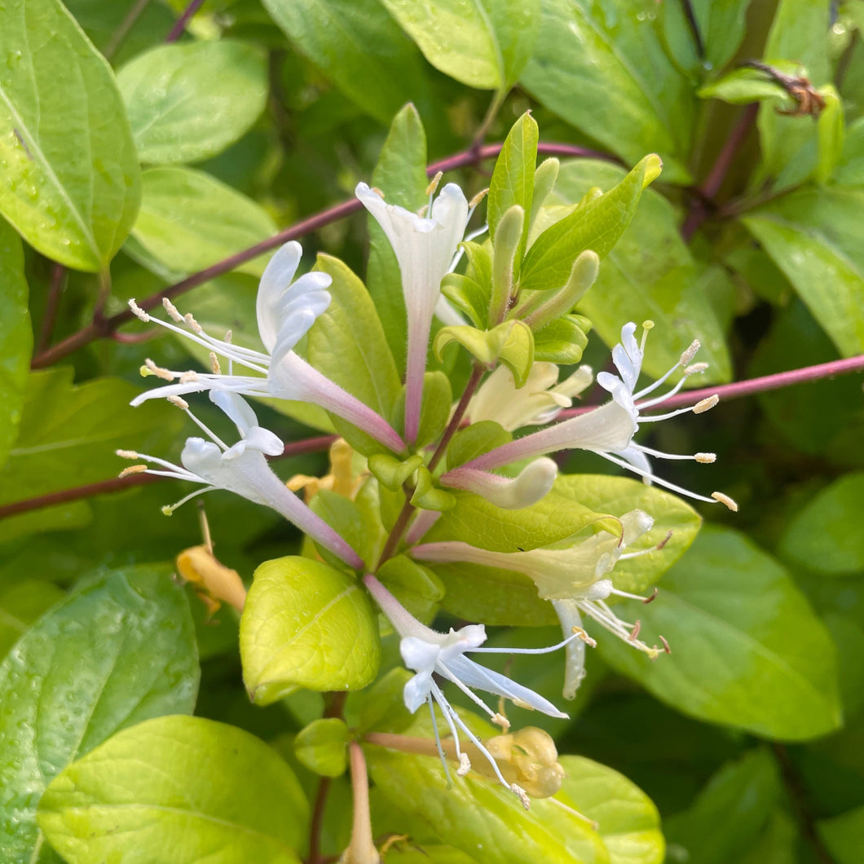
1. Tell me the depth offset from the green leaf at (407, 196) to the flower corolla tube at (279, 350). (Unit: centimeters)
roughly -3.8 centimetres
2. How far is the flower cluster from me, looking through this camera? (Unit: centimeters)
roughly 17.5 centimetres
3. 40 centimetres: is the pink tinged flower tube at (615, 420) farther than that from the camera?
nope
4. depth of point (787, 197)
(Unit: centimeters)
roughly 26.2 centimetres
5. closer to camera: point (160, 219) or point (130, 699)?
point (130, 699)
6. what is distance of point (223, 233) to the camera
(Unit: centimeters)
roughly 24.3 centimetres
